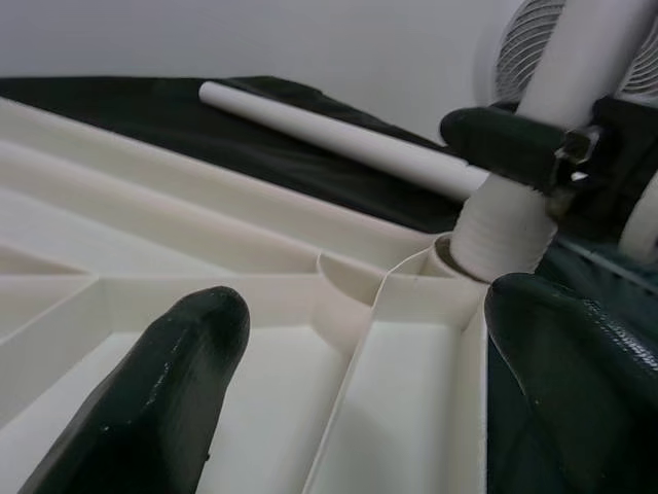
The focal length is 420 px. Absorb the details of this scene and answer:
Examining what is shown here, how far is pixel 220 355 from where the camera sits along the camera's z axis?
8.2cm

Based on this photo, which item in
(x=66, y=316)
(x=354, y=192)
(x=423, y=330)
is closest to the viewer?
(x=66, y=316)

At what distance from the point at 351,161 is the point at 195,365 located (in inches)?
14.17

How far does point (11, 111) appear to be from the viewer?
27.7cm

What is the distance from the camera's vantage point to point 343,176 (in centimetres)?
38.3

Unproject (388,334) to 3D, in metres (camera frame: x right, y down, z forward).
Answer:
(0.029, 0.045, 0.218)

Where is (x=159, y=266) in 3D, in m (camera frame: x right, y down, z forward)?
(-0.097, 0.010, 0.228)

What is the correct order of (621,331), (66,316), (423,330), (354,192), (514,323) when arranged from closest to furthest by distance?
(621,331)
(514,323)
(66,316)
(423,330)
(354,192)

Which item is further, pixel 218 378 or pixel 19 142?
pixel 19 142

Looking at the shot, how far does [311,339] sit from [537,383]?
0.140 meters

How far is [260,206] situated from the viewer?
0.841 ft

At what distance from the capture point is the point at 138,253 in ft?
0.764

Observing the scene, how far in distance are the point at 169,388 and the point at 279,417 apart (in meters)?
0.121

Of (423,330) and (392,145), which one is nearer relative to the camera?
(423,330)

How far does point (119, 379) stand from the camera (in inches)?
2.38

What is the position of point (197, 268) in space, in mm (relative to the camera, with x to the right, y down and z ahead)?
(-78, 11, 235)

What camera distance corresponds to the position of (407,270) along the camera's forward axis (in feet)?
0.797

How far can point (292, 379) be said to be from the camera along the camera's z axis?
0.188 m

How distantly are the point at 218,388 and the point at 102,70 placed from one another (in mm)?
543

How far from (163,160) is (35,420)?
163 mm

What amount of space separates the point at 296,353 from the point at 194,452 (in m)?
0.133

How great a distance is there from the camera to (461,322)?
23.3 cm

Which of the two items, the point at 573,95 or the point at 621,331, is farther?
the point at 573,95
